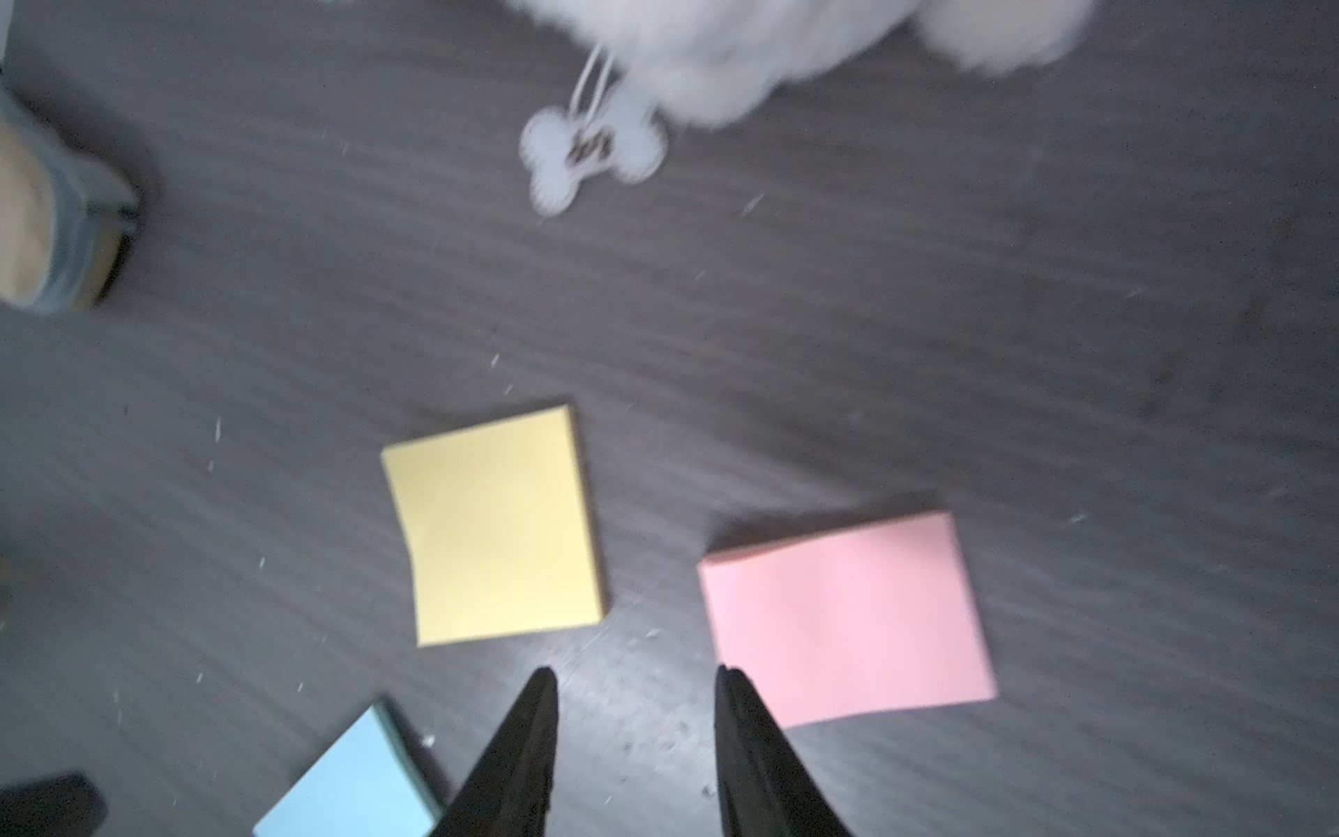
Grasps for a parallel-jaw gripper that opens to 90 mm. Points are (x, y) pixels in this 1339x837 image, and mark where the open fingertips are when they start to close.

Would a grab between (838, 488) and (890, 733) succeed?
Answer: Yes

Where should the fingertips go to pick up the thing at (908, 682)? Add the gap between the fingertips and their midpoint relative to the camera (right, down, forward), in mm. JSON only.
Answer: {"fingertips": [[808, 495], [863, 736]], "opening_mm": 72, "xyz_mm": [61, 57, 151]}

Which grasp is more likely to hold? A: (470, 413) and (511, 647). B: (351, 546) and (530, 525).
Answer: A

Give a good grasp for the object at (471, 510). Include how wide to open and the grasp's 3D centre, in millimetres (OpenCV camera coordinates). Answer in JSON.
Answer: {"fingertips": [[485, 408], [511, 647]], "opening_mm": 89, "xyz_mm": [-58, 38, 187]}

